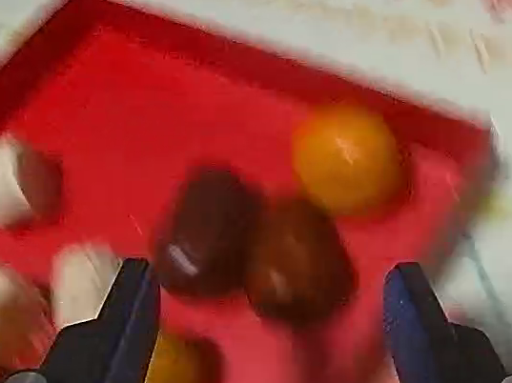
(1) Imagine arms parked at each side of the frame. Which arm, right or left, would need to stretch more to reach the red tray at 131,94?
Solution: right
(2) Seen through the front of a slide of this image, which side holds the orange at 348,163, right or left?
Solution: right
